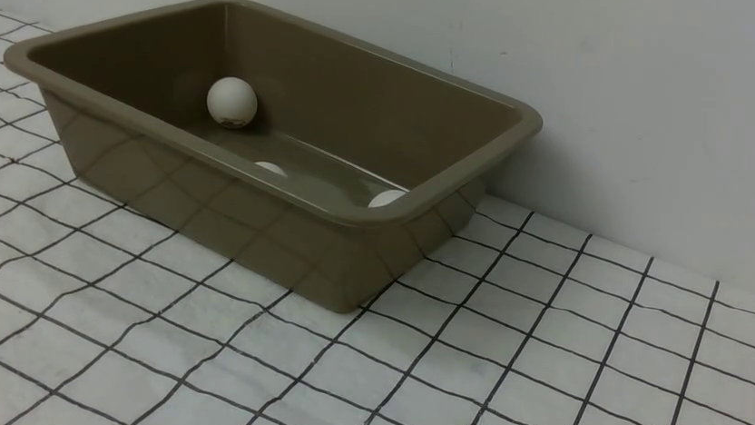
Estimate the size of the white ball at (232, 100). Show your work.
Actual span ≈ 3.9 cm
Edge pixels: (232, 77), (232, 127)
Span in pixels = 127 − 77 = 50 px
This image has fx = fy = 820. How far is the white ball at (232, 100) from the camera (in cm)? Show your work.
Distance from the camera = focal length × actual span ÷ span in pixels = 820 × 3.9 ÷ 50 = 64.0 cm
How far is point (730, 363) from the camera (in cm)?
51.5
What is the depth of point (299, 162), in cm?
65.4
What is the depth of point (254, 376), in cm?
44.7
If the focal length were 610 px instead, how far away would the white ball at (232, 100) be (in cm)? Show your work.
Distance from the camera = focal length × actual span ÷ span in pixels = 610 × 3.9 ÷ 50 = 47.6 cm
